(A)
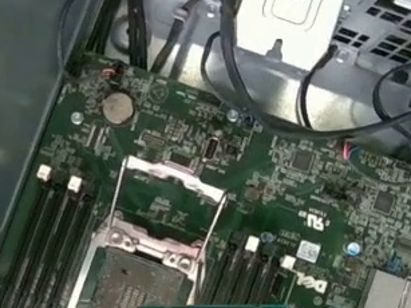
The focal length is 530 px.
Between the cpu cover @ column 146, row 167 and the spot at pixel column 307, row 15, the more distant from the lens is the cpu cover @ column 146, row 167.
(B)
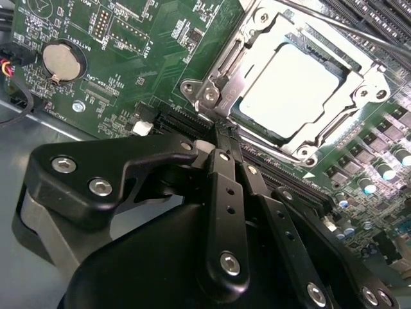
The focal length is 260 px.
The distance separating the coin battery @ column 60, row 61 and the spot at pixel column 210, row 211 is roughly 0.119 meters.
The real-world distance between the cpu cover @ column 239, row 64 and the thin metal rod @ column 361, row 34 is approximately 0.062 meters.
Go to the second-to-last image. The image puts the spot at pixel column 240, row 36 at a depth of 0.267 meters.
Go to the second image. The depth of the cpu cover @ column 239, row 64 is 0.132 meters.
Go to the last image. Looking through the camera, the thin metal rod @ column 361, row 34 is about 0.125 meters away.
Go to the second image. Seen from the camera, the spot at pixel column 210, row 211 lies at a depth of 0.078 meters.
